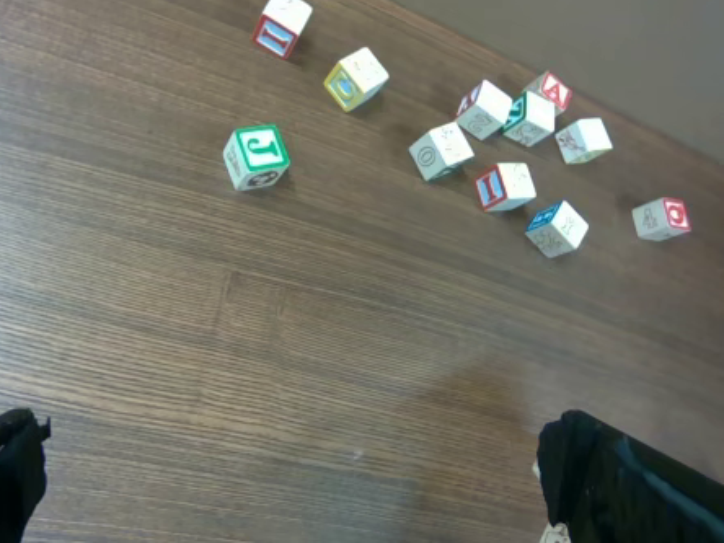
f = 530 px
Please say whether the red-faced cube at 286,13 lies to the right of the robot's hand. No.
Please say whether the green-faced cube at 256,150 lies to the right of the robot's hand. No.
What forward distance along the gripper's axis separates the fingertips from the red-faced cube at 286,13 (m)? 0.34
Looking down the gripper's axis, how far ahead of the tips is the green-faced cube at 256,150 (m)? 0.25
